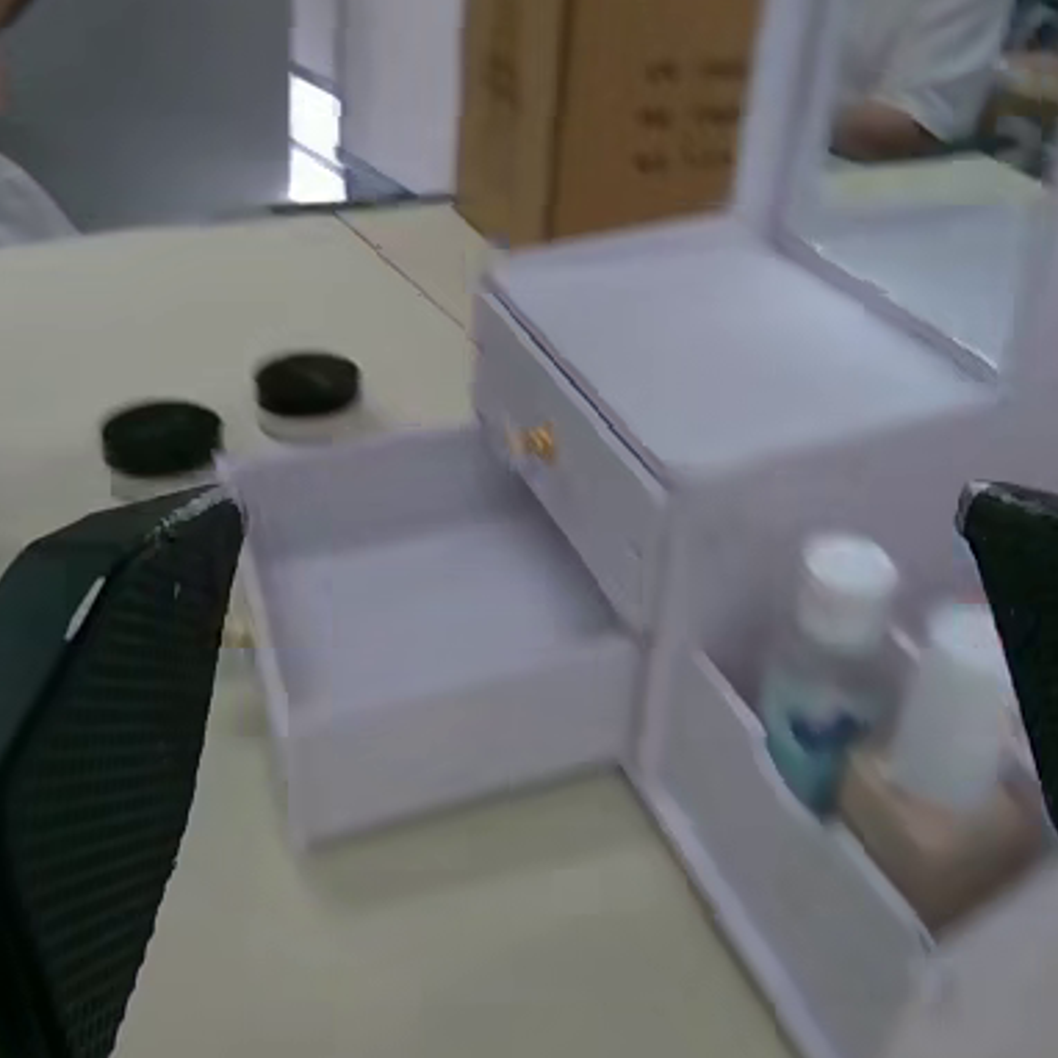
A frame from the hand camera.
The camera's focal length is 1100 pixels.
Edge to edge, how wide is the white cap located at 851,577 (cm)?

Something like 2.1 centimeters.

